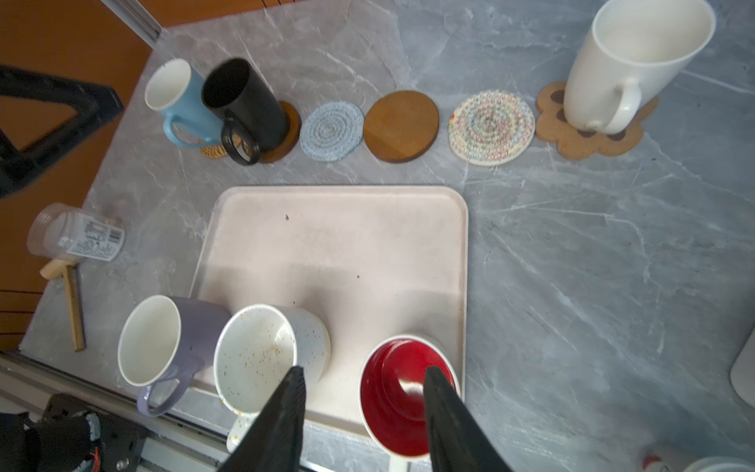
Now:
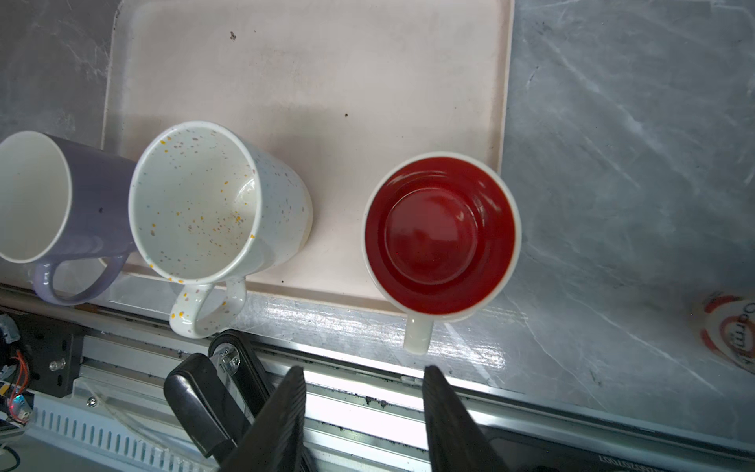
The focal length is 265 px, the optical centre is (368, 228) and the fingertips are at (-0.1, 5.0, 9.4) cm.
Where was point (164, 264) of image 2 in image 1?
[229, 399]
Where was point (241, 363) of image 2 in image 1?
out of view
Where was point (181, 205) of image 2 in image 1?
[243, 348]
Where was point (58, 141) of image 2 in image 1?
[175, 301]
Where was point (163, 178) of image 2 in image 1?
[236, 333]
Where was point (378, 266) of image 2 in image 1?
[369, 409]
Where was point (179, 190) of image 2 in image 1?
[244, 338]
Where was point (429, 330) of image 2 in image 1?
[406, 469]
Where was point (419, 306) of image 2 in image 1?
[397, 447]
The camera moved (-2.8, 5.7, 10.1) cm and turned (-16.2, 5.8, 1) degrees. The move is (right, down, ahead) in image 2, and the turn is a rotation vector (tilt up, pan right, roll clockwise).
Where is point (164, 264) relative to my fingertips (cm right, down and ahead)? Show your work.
Match in image 1: (229, 399)
Lens distortion: small
Corrected for the turn = (229, 399) rotated by (16.2, -5.8, -1) degrees = (216, 316)
Disparity in x = 216 - 164 = 52 px
Pixels from centre = 216 - 368 = -152 px
Depth = (focal length · move right - pixels from centre · move ahead) / disparity = (265 · (-2.8) - (-152) · 10.1) / 52 = (-742 - (-1535.2)) / 52 = 793.2 / 52 = 15.3 cm
Right of the camera = (x - centre x) · depth / focal length = (164 - 368) · 15.3 / 265 = -11.8 cm
Down from the camera = (y - centre y) · depth / focal length = (264 - 228) · 15.3 / 265 = 2.1 cm
Offset = (right, down, depth) - fingertips = (-11.8, 2.1, 15.3) - (-0.1, 5.0, 9.4) = (-11.7, -2.9, 5.9) cm
Is that point where the fingertips would close? no
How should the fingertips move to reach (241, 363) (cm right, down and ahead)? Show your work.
Match in image 1: out of view, so can't triangulate
Depth ≈ 24.2 cm
Right of the camera ≈ -11.6 cm
Down from the camera ≈ 11.5 cm
Offset = (right, down, depth) - fingertips = (-11.6, 11.5, 24.2) - (-0.1, 5.0, 9.4) = (-11.5, 6.5, 14.8) cm
Is that point where the fingertips would close? no
